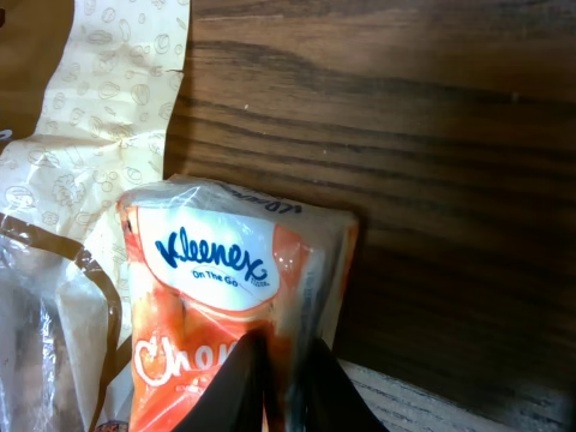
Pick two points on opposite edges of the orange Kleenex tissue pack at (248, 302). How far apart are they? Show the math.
Real span ~ 5.0 cm
Edge pixels: (132, 304), (339, 302)
Apparent span = sqrt((339 - 132)**2 + (304 - 302)**2) = 207 px
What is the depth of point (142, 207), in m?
0.09
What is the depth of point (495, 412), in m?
0.08
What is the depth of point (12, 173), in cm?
10.0
